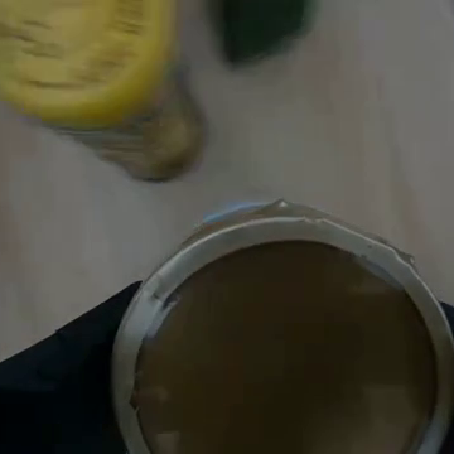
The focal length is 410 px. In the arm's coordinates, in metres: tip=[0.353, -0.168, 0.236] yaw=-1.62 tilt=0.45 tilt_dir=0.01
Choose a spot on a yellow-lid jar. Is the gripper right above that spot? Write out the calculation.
Yellow-lid jar: pixel (73, 57)
Where the gripper would land: (267, 298)
Error right in the picture ~ -0.045 m
Error up in the picture ~ 0.056 m
Picture right, in the arm's axes = (cos(yaw), sin(yaw)) = (cos(-1.62), sin(-1.62)) = (-0.049, -0.999)
Picture up, in the arm's axes = (-sin(yaw), cos(yaw)) = (0.999, -0.049)
Move = error right * picture right + error up * picture up = -0.045 * (-0.049, -0.999) + 0.056 * (0.999, -0.049) = (0.058, 0.042) m
Target = tip + move = (0.353, -0.168) + (0.058, 0.042) = (0.411, -0.126) m
Length of the move = sqrt(0.058**2 + 0.042**2) = 0.072 m
Lined up (within 0.02 m)? 0.072 >= 0.02, so no
